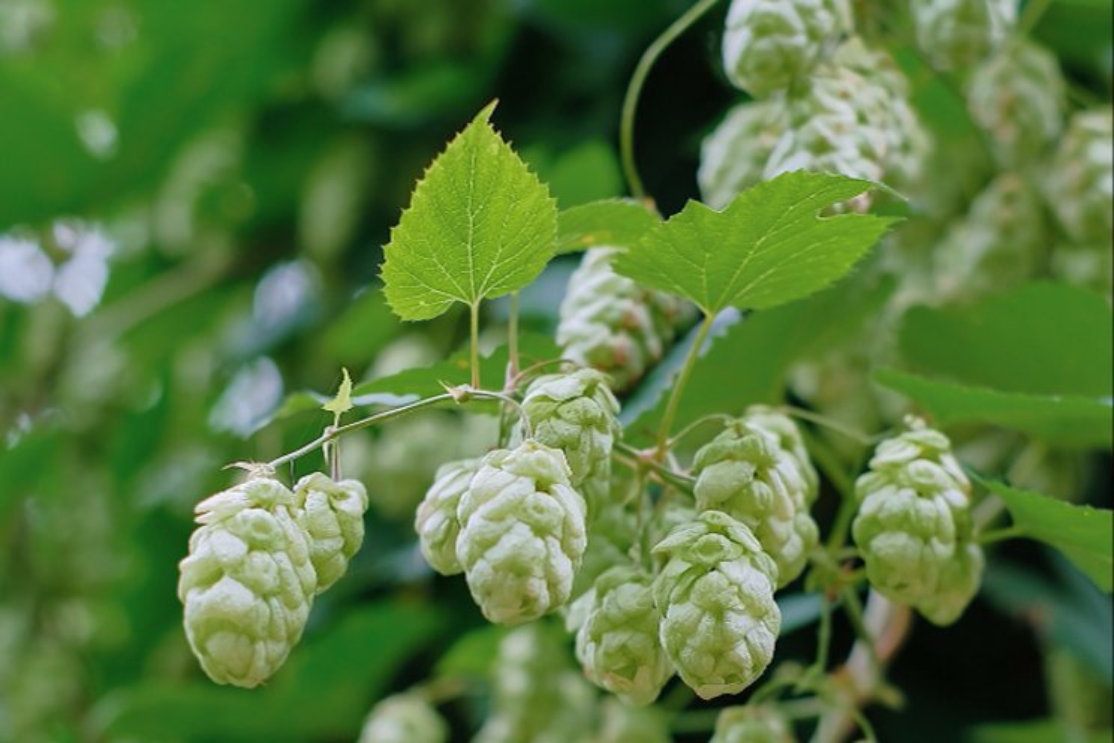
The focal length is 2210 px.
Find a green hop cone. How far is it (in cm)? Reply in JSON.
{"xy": [246, 581], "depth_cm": 36.4}
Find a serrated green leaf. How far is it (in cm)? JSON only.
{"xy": [756, 243], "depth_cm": 41.0}
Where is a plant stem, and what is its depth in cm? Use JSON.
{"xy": [680, 388], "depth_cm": 43.2}
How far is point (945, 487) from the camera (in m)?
0.438
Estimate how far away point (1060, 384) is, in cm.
56.6
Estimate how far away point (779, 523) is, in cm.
41.3
